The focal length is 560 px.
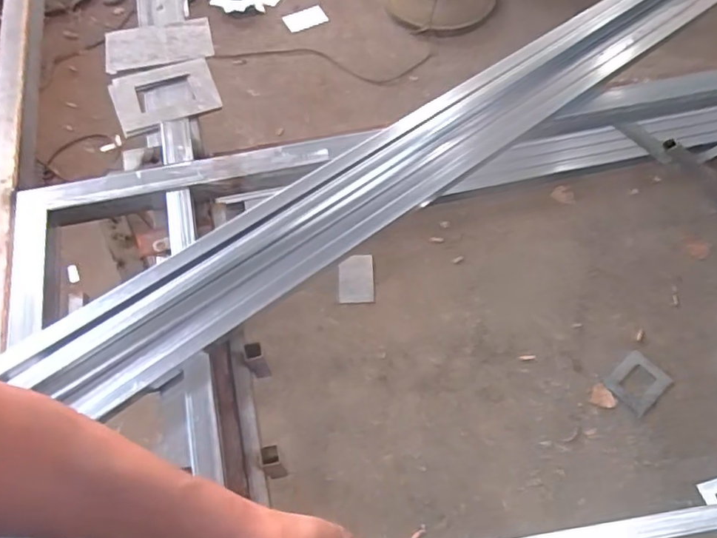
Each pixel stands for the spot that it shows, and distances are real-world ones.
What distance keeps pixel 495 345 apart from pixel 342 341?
0.439 meters

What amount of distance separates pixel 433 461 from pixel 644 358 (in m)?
0.679

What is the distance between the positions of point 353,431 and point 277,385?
0.235 m

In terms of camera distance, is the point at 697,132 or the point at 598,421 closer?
the point at 598,421

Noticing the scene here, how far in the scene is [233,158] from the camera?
784 millimetres

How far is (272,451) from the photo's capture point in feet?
1.972

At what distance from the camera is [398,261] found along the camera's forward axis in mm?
1724

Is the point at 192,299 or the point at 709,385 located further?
the point at 709,385

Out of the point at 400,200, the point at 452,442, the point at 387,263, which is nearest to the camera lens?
the point at 400,200

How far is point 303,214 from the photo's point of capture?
68.7 centimetres

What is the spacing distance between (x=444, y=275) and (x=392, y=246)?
0.186 m

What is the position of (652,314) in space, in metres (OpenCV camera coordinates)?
(0.879, 0.138, 1.664)

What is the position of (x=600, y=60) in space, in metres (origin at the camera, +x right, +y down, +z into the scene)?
(0.376, -0.324, 0.872)

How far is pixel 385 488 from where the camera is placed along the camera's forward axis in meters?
1.406

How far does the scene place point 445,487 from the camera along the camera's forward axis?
1.421m

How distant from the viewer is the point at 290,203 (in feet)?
2.240

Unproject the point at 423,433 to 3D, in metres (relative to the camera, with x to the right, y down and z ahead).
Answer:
(0.170, 0.429, 1.440)

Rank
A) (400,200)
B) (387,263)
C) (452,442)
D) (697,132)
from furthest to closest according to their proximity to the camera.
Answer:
(697,132) > (387,263) > (452,442) > (400,200)

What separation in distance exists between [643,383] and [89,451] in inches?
59.65

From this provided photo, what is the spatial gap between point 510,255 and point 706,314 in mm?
603

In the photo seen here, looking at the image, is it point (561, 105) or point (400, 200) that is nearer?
point (400, 200)

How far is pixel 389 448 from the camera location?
1.424 meters

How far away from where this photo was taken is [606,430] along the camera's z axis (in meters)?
1.465
